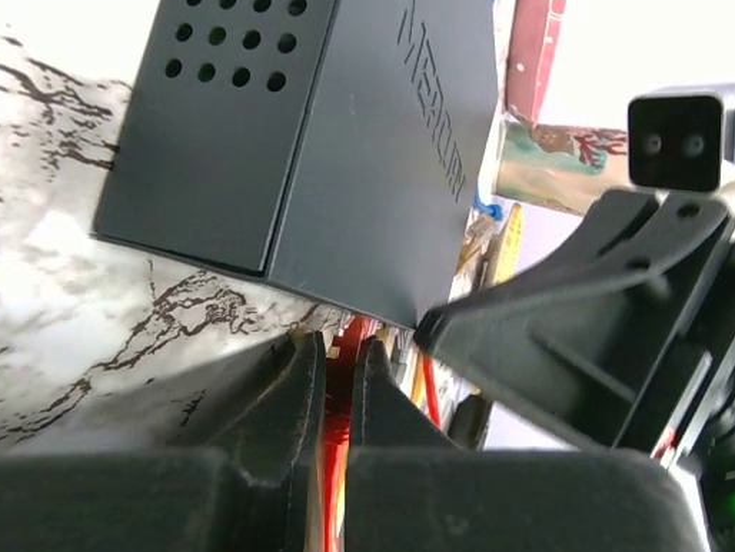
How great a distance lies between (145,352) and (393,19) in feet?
0.219

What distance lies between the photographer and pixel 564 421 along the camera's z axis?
18.5cm

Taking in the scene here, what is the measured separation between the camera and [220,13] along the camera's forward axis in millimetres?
72

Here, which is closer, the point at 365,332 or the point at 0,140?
the point at 0,140

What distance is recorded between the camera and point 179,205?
0.226 ft

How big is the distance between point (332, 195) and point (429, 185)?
0.210 feet

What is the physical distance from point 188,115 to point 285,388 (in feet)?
0.172

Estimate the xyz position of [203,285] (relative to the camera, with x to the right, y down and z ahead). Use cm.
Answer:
(-2.9, 0.2, 10.0)

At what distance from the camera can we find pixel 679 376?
0.598 feet

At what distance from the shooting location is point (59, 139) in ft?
0.213

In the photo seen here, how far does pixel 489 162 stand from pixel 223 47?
40.2 cm

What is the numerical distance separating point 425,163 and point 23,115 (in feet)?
0.289

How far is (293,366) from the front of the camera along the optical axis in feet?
0.383

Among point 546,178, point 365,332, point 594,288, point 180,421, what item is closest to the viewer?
point 180,421

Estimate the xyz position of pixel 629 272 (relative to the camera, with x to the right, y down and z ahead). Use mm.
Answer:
(86, -1, 181)

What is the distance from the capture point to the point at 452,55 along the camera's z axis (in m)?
0.135

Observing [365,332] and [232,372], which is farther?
[365,332]

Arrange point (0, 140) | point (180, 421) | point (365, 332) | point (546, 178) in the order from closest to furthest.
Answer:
1. point (0, 140)
2. point (180, 421)
3. point (365, 332)
4. point (546, 178)

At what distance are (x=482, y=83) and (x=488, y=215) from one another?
0.281 meters

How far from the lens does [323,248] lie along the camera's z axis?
0.084m

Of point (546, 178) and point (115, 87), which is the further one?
point (546, 178)

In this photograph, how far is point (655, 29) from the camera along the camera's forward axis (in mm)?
681

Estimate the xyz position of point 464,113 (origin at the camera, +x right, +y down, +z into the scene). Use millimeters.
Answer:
(28, -47, 162)
